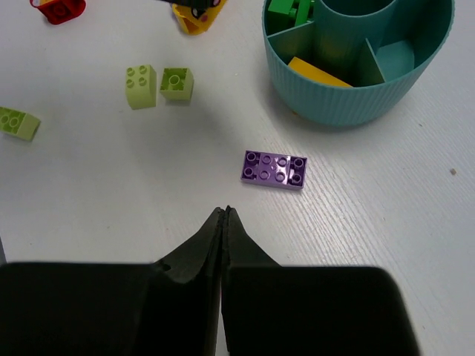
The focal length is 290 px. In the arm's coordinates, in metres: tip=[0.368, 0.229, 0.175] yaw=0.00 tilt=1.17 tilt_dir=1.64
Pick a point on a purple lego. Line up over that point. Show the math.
Purple lego: pixel (269, 170)
Where the gripper would land: (255, 240)
Error right in the picture ≈ 0.017 m
Error up in the picture ≈ 0.068 m
Picture right, in the arm's axes = (cos(yaw), sin(yaw)) = (cos(0.00), sin(0.00)) = (1.000, 0.000)
Picture up, in the arm's axes = (-sin(yaw), cos(yaw)) = (0.000, 1.000)
Move = error right * picture right + error up * picture up = 0.017 * (1.000, 0.000) + 0.068 * (0.000, 1.000) = (0.017, 0.068) m
New position = tip + move = (0.368, 0.229) + (0.017, 0.068) = (0.385, 0.297) m
Length of the move = sqrt(0.017^2 + 0.068^2) = 0.070 m
Lined up already (within 0.02 m)? 0.070 >= 0.02, so no
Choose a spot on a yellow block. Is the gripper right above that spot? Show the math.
Yellow block: pixel (304, 68)
Where the gripper would land: (255, 240)
Error right in the picture ≈ 0.053 m
Error up in the picture ≈ 0.147 m
Picture right, in the arm's axes = (cos(yaw), sin(yaw)) = (cos(0.00), sin(0.00)) = (1.000, 0.000)
Picture up, in the arm's axes = (-sin(yaw), cos(yaw)) = (0.000, 1.000)
Move = error right * picture right + error up * picture up = 0.053 * (1.000, 0.000) + 0.147 * (0.000, 1.000) = (0.053, 0.147) m
New position = tip + move = (0.368, 0.229) + (0.053, 0.147) = (0.421, 0.376) m
Length of the move = sqrt(0.053^2 + 0.147^2) = 0.156 m
Lined up (within 0.02 m)? 0.156 >= 0.02, so no
